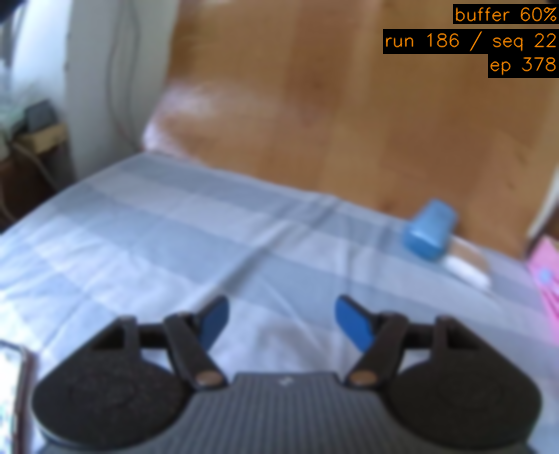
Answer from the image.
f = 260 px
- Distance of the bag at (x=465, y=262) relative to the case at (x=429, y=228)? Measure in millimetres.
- 61 mm
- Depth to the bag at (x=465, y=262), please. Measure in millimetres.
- 256 mm
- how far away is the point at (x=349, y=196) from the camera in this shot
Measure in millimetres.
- 390 mm
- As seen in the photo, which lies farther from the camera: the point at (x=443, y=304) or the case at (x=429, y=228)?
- The case at (x=429, y=228)
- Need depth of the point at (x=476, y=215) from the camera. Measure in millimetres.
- 374 mm
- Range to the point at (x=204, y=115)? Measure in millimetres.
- 382 mm
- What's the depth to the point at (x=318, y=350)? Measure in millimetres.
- 170 mm
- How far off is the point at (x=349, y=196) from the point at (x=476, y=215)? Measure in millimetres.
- 244 mm
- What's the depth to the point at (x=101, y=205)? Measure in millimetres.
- 248 mm
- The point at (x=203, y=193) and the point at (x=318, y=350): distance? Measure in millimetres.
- 226 mm
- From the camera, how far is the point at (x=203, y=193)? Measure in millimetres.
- 304 mm
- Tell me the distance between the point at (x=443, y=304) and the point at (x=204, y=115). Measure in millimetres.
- 429 mm
